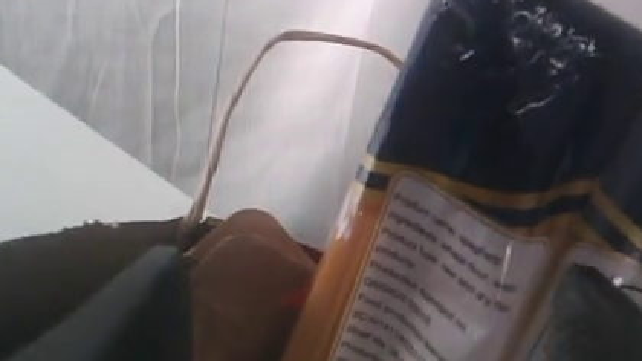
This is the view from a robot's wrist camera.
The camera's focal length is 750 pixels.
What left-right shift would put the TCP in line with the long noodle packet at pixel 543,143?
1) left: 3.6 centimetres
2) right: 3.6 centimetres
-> 2) right: 3.6 centimetres
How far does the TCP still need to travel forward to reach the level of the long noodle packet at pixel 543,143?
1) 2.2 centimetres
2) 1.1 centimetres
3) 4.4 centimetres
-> 3) 4.4 centimetres
